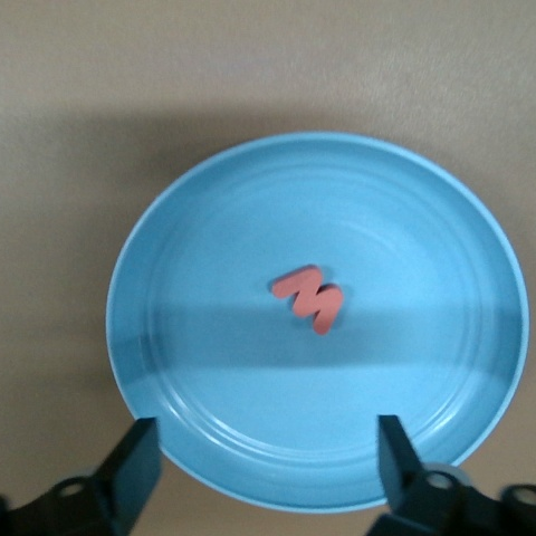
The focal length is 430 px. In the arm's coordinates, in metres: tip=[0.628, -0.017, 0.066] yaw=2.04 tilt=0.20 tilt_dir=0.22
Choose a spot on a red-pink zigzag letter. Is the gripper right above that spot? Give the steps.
Red-pink zigzag letter: pixel (309, 297)
Going straight down, the gripper lands at: (281, 346)
Offset right in the picture ≈ 0.015 m
Offset up in the picture ≈ 0.029 m
Picture right, in the arm's axes = (cos(yaw), sin(yaw)) = (cos(2.04), sin(2.04)) = (-0.452, 0.892)
Picture up, in the arm's axes = (-sin(yaw), cos(yaw)) = (-0.892, -0.452)
Move = offset right * picture right + offset up * picture up = 0.015 * (-0.452, 0.892) + 0.029 * (-0.892, -0.452) = (-0.033, 0.000) m
Goal = tip + move = (0.628, -0.017) + (-0.033, 0.000) = (0.595, -0.017) m
Distance to move = sqrt((-0.033)^2 + 0.000^2) = 0.033 m
Lined up (within 0.02 m)? 0.033 >= 0.02, so no
